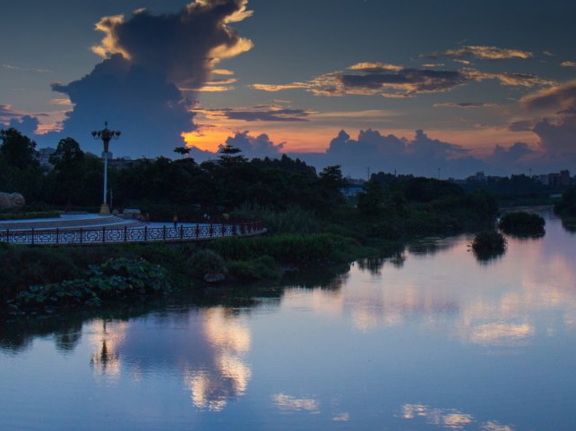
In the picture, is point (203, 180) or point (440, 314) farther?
point (203, 180)

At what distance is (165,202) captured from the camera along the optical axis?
49428 millimetres

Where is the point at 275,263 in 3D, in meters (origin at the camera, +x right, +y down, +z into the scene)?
(-0.53, 2.23, 33.93)

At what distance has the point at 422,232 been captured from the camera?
64.7m

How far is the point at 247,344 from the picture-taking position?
19.1 m

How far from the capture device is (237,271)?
30382mm

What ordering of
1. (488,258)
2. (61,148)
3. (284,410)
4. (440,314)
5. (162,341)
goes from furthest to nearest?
(61,148), (488,258), (440,314), (162,341), (284,410)

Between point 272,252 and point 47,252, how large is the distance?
12.2 m

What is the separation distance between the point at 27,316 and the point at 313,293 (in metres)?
10.5

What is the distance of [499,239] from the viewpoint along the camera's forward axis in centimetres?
4780

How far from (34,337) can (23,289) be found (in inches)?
157

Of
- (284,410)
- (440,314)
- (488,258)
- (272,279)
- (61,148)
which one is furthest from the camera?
(61,148)

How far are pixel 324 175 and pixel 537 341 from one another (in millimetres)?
44036

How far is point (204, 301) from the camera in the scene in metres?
25.7

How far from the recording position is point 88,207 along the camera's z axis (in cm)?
5029

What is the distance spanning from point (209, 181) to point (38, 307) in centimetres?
2713

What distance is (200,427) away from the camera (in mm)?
12823

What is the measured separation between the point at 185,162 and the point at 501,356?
1487 inches

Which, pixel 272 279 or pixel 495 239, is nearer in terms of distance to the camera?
pixel 272 279

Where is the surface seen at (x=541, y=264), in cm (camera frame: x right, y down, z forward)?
(1477, 288, 4021)

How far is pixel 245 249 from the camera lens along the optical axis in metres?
32.9

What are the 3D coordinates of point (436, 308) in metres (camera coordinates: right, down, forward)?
(5.27, 3.31, 24.89)

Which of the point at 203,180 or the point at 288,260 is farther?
the point at 203,180
